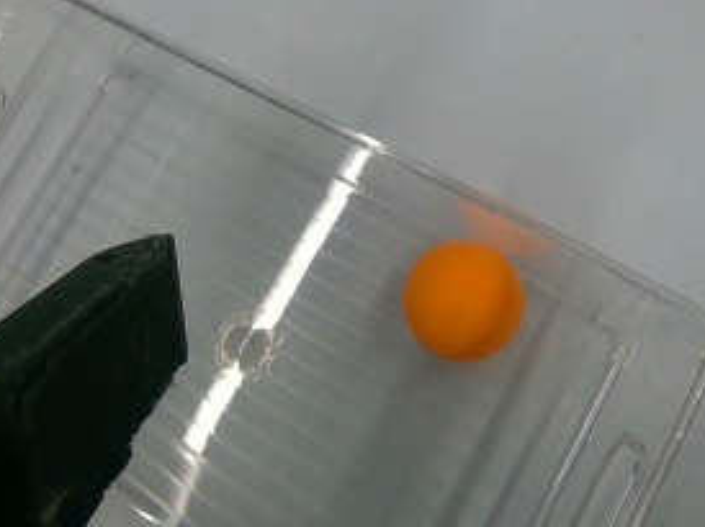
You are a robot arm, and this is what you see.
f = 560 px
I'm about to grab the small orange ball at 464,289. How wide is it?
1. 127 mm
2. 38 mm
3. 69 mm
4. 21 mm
2
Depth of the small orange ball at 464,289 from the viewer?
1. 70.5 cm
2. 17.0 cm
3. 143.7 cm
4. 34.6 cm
2
